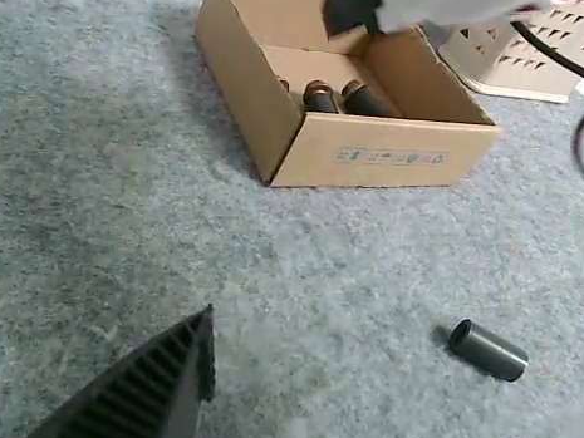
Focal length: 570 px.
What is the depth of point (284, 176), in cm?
31.6
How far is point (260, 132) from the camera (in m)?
0.324
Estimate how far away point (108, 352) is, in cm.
22.0
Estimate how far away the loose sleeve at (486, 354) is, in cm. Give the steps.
Physical size ≈ 1.9 cm
Edge pixels: (478, 368), (497, 335)
Apparent size = √((497 - 478)² + (368 - 335)²) = 38 px
Depth = focal length × physical size / apparent size = 570 × 1.9 / 38 = 28.5 cm
